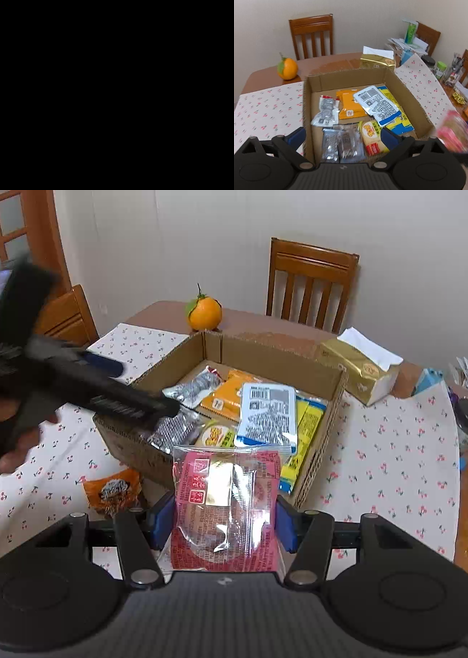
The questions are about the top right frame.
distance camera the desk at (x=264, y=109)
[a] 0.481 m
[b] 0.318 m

b

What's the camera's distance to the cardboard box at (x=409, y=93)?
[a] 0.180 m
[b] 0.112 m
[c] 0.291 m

c

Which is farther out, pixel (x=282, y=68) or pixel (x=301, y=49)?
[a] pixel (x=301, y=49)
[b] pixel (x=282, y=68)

a

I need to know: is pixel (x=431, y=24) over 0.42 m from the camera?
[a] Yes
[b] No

a

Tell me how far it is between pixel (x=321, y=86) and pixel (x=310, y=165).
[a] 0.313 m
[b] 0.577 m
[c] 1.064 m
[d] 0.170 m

a

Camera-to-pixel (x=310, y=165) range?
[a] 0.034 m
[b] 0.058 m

b

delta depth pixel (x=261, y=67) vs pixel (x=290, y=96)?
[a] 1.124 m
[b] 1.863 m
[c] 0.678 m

c

